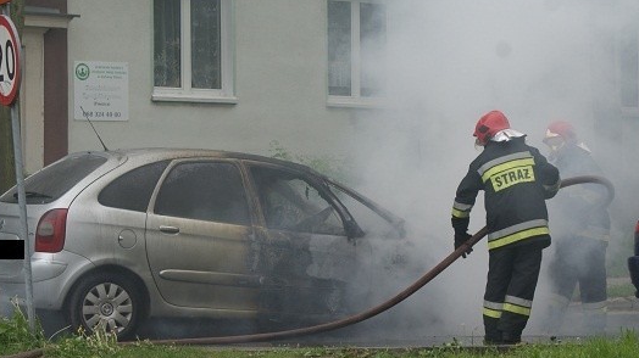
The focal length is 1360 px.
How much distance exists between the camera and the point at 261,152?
2072 centimetres

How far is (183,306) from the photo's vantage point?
1061 cm

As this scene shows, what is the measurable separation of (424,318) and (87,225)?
3213mm

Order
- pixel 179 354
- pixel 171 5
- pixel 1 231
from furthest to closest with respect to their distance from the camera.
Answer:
pixel 171 5, pixel 1 231, pixel 179 354

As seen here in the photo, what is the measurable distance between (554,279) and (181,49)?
9.53 meters

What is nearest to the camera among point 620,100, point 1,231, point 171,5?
point 1,231

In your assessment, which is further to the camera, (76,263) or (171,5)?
(171,5)

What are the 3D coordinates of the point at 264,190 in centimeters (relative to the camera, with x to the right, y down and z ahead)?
(-45, 10, 1119)

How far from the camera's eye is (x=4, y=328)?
920 cm

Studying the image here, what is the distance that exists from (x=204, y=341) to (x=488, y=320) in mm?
2121

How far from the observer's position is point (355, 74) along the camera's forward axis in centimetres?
2160

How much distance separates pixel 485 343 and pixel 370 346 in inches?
37.1

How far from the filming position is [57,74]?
759 inches

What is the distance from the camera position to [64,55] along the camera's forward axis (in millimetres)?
19259

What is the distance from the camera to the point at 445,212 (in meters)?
13.1

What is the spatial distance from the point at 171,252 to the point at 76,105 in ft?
30.6

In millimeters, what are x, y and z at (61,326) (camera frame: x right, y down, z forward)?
(-1992, 1145, 10591)

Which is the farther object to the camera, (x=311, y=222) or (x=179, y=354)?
(x=311, y=222)

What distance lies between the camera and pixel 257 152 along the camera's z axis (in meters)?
20.4

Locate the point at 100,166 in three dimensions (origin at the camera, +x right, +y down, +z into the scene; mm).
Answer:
(-1713, -100, 10732)

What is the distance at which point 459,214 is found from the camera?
10067mm

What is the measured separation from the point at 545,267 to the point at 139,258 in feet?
12.8

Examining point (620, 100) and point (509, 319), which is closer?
point (509, 319)
